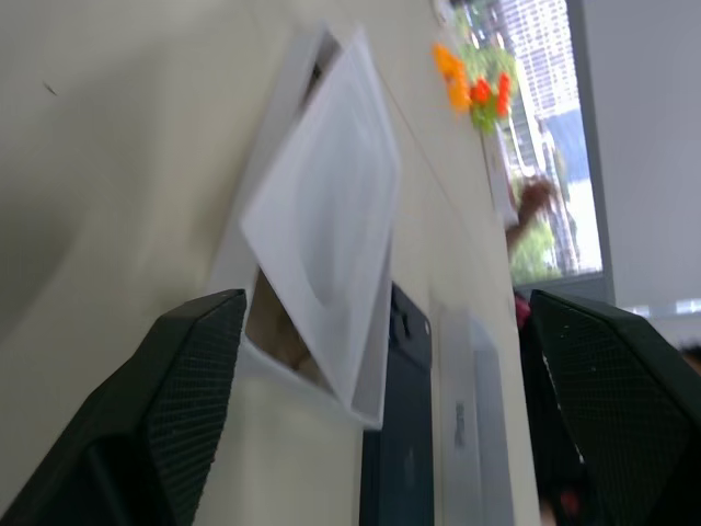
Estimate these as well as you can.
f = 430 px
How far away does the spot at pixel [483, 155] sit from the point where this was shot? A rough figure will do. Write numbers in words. sixty-six centimetres
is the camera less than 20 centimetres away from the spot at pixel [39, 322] yes
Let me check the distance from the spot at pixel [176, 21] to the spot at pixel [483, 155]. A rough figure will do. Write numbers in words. fifty-nine centimetres
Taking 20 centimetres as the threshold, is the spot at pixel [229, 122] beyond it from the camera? no
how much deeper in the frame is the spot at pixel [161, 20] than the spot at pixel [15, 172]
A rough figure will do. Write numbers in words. four centimetres
